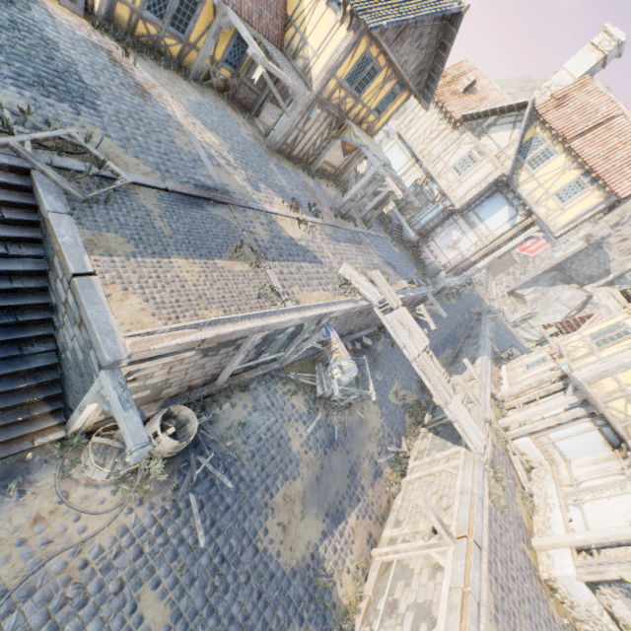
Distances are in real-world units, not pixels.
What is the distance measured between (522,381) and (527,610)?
1236 cm

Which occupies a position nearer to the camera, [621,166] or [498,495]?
[498,495]

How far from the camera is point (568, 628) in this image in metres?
9.71

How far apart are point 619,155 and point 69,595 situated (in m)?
26.9

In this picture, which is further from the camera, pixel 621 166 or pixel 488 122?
pixel 488 122

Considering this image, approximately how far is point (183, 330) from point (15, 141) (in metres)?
4.53

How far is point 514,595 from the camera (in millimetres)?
8750

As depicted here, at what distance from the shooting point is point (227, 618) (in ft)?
22.6

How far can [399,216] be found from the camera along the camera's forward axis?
2227 centimetres

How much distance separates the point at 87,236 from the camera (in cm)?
593

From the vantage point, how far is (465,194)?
1966 cm

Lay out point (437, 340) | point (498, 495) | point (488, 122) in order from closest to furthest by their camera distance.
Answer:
point (498, 495) → point (488, 122) → point (437, 340)

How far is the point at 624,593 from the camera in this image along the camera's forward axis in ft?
31.1

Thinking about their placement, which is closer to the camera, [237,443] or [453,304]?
[237,443]

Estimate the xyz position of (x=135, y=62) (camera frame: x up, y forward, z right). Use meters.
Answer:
(8.42, 10.50, -5.99)

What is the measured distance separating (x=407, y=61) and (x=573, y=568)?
2005cm

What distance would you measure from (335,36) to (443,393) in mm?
14623

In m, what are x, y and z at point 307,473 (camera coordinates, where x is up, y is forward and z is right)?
(-5.19, 10.34, -0.27)

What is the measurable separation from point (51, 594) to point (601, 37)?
3065cm

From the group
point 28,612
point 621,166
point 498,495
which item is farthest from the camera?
point 621,166

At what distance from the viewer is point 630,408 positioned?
11.8 metres

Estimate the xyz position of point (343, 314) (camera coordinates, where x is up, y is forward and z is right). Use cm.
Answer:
(5, 1168, 104)

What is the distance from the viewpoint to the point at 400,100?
53.6ft
